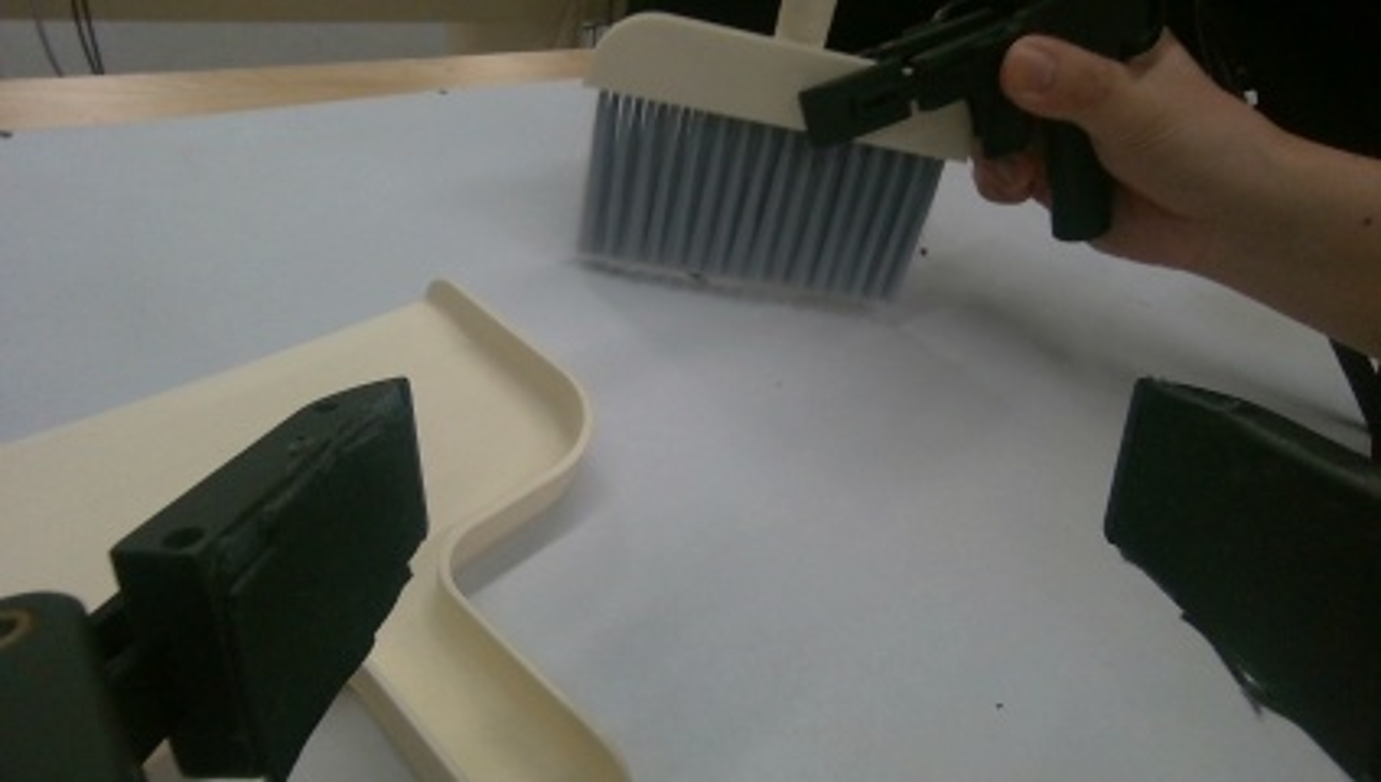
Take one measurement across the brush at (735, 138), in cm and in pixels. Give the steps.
Actual span ≈ 14.5 cm
Endpoints: (599, 122), (942, 163)
Span in pixels = sqrt((942 - 599)^2 + (163 - 122)^2) = 345 px
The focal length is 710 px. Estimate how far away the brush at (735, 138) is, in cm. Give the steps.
Depth = focal length * actual span / span in pixels = 710 * 14.5 / 345 = 29.8 cm
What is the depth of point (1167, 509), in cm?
8.4
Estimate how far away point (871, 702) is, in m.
0.188
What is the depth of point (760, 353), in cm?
29.6
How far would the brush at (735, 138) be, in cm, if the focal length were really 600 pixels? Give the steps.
Depth = focal length * actual span / span in pixels = 600 * 14.5 / 345 = 25.2 cm
